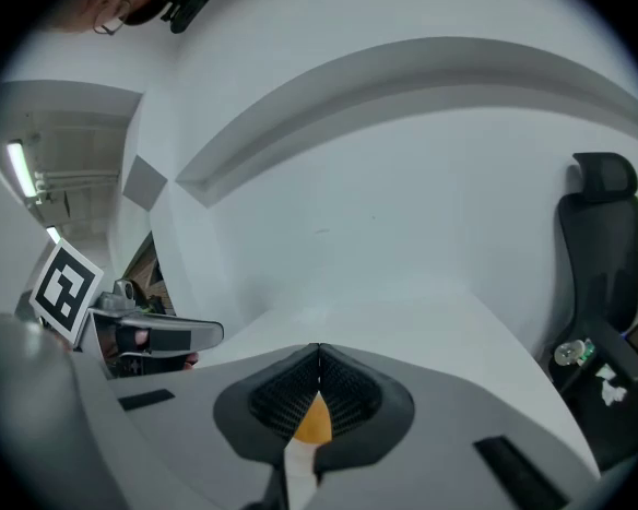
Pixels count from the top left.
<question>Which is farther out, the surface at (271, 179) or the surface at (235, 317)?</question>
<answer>the surface at (235, 317)</answer>
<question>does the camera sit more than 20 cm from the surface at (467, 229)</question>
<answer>yes</answer>
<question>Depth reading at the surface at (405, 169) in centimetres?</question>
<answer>approximately 41.7 cm</answer>
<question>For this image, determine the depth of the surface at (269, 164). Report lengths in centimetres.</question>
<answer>approximately 57.5 cm</answer>
